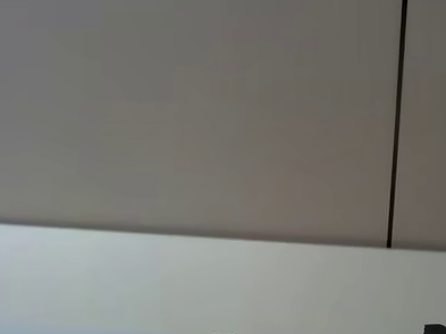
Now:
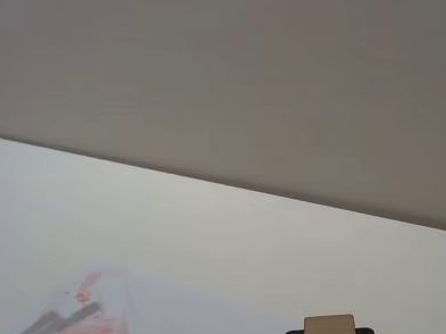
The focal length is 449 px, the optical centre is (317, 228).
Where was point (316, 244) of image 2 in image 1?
[110, 265]
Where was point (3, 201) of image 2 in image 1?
out of view
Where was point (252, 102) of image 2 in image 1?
[39, 148]
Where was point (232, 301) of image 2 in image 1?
[26, 324]
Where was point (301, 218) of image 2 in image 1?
[98, 246]
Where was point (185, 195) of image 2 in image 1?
out of view
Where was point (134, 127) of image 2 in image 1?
out of view
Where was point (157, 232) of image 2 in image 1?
out of view
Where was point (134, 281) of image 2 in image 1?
out of view
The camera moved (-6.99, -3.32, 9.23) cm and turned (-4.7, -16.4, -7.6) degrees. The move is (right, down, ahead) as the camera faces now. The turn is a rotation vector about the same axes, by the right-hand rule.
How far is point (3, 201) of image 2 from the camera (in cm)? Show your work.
Match in image 1: out of view, so can't triangulate
Depth ≈ 47.5 cm
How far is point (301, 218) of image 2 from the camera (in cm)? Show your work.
Match in image 1: (98, 246)
Lens distortion: small
With the camera's turn undone = (98, 246) rotated by (4.7, 16.4, 7.6) degrees = (242, 191)
Parallax in x = 242 - 301 = -59 px
Pixels from centre = 242 - 317 = -75 px
Depth = (focal length * move right - pixels from centre * move ahead) / parallax = (449 * (-6.99) - (-75) * 9.23) / (-59) = (-3138.51 - (-692.25)) / (-59) = -2446.26 / (-59) = 41.5 cm
